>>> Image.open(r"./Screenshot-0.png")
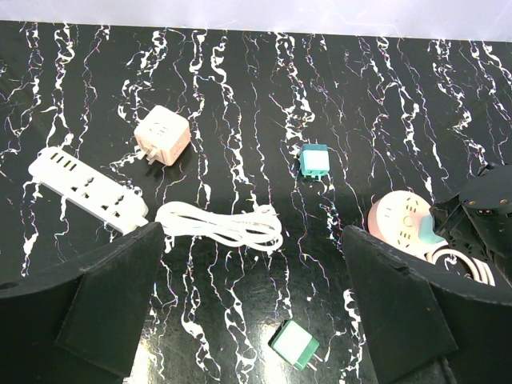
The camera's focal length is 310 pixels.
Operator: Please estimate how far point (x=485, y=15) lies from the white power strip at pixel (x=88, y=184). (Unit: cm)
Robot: 81.5 cm
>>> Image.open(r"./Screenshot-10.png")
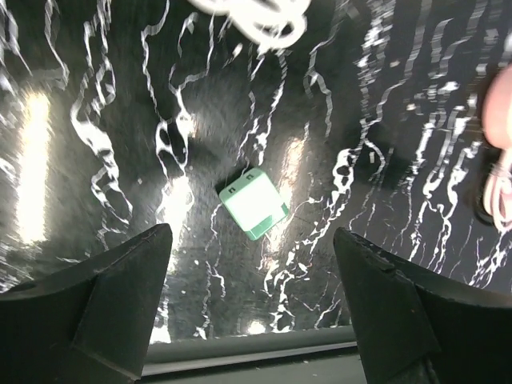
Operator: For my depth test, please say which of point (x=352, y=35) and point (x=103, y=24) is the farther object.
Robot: point (x=352, y=35)
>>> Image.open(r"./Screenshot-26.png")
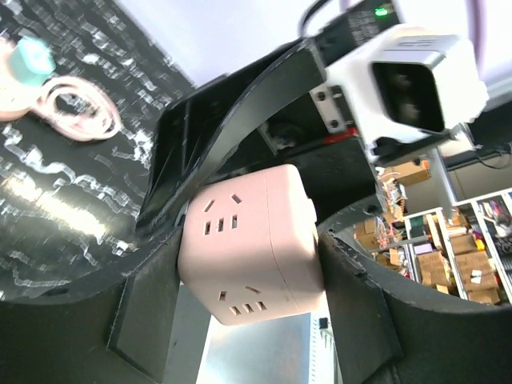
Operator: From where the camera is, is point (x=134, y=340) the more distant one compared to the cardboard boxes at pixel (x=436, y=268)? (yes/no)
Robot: no
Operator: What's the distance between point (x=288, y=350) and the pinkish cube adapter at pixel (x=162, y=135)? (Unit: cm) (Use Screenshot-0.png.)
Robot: 32.2 cm
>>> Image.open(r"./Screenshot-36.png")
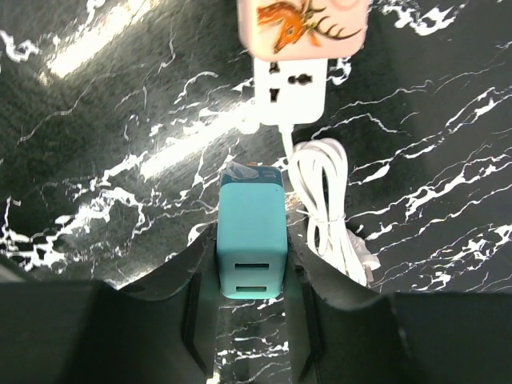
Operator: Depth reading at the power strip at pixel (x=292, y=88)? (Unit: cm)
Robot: 21.4 cm
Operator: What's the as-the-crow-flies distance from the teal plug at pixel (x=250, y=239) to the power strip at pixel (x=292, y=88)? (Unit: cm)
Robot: 13.7 cm
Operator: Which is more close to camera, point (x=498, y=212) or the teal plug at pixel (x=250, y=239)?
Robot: the teal plug at pixel (x=250, y=239)
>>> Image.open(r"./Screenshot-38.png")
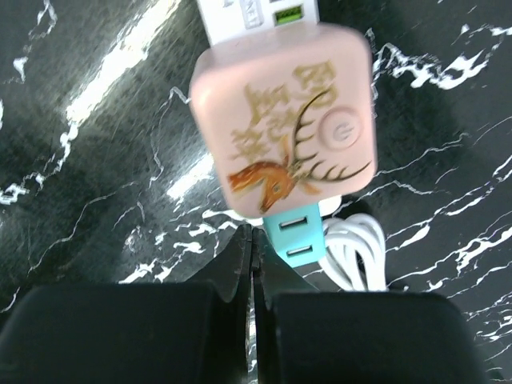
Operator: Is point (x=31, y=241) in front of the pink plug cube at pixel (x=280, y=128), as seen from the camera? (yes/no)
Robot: no
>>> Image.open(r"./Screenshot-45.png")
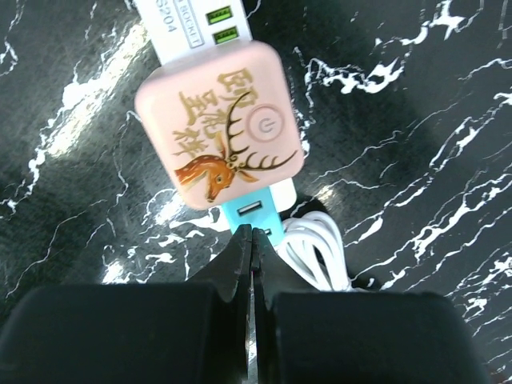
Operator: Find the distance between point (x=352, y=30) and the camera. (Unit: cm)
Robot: 19.1 cm
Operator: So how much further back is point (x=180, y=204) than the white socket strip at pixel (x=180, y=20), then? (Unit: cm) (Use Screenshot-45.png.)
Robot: 9.9 cm
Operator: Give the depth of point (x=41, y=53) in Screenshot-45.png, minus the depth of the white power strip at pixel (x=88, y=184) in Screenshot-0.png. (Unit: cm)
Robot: -23.4 cm
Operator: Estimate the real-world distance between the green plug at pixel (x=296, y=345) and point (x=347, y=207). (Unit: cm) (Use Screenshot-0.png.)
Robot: 21.8 cm
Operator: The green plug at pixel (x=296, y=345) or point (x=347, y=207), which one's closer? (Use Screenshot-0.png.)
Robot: the green plug at pixel (x=296, y=345)
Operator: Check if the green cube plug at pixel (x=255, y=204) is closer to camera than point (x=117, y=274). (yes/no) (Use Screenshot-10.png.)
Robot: no
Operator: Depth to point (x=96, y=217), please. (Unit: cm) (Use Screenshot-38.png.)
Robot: 22.4 cm
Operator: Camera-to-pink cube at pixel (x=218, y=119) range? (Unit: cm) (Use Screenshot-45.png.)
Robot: 11.6 cm
